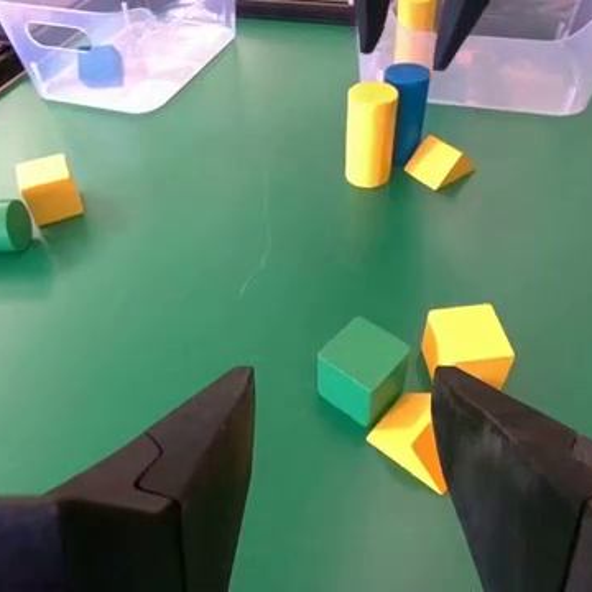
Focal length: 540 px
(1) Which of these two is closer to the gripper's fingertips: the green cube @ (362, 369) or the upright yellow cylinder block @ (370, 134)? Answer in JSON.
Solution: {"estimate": "green cube"}
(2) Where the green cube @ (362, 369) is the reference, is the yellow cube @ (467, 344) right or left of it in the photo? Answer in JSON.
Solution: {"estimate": "right"}
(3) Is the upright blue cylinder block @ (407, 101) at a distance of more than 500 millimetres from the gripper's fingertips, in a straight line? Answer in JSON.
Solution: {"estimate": false}
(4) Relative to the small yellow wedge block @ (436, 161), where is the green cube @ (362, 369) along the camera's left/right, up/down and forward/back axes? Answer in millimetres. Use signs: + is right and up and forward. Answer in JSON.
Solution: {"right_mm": -64, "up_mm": -121, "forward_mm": -131}
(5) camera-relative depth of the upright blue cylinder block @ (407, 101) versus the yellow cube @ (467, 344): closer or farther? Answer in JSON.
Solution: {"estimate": "farther"}
